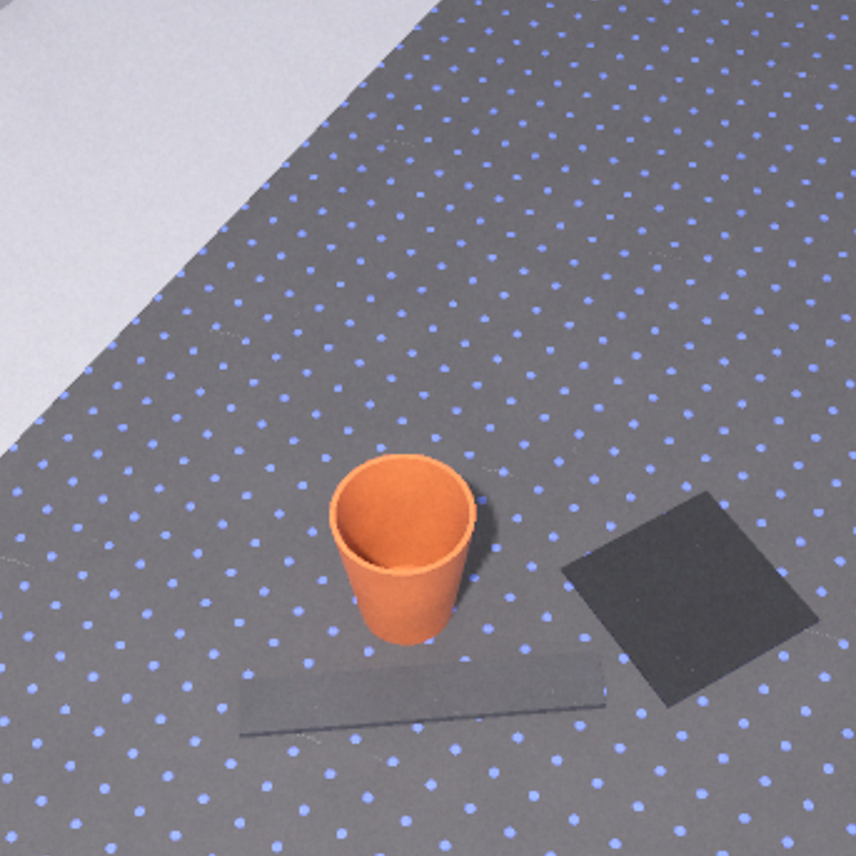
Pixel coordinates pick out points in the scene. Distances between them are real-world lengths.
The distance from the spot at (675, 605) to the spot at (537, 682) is 0.09 metres.
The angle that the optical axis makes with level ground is 53°.
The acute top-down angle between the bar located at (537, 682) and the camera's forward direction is 86°.
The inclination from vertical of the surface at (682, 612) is 90°.
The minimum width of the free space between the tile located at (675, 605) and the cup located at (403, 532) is 0.06 metres.
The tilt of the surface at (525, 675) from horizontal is 0°.
